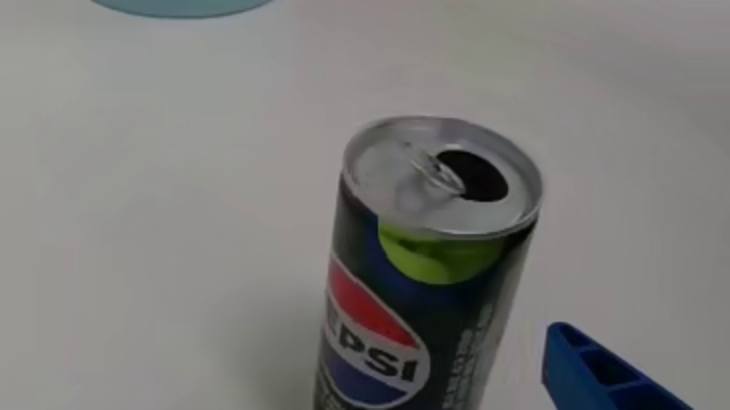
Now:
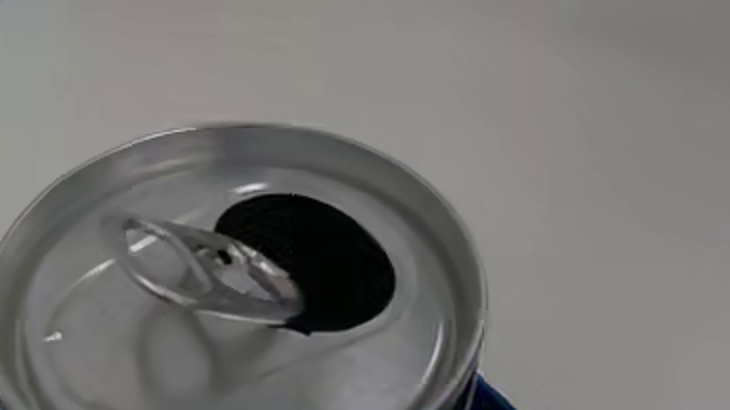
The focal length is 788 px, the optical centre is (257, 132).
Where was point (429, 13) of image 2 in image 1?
[574, 75]
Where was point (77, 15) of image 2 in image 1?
[308, 30]
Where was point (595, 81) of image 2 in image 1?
[689, 147]
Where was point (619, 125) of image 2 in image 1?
[696, 180]
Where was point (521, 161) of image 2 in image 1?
[613, 189]
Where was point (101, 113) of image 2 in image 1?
[321, 102]
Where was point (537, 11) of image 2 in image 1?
[661, 89]
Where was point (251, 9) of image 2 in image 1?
[437, 48]
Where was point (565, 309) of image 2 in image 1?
[613, 280]
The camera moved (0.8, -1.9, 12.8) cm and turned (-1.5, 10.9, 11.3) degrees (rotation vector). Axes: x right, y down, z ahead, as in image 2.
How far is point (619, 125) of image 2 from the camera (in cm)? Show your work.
Match in image 1: (696, 180)
Lens distortion: small
With the camera's turn undone = (696, 180) rotated by (1.5, -10.9, -11.3) degrees = (516, 90)
Disparity in x = 516 - 619 = -103 px
Pixels from centre = 516 - 257 = 259 px
Depth = (focal length * move right - pixels from centre * move ahead) / disparity = (788 * 0.8 - 259 * 12.8) / (-103) = (630.4 - 3315.2) / (-103) = -2684.8 / (-103) = 26.1 cm
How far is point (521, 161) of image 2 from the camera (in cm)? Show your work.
Match in image 1: (613, 189)
Lens distortion: small
With the camera's turn undone = (613, 189) rotated by (1.5, -10.9, -11.3) degrees = (448, 113)
Disparity in x = 448 - 521 = -73 px
Pixels from centre = 448 - 257 = 191 px
Depth = (focal length * move right - pixels from centre * move ahead) / disparity = (788 * 0.8 - 191 * 12.8) / (-73) = (630.4 - 2444.8) / (-73) = -1814.4 / (-73) = 24.9 cm
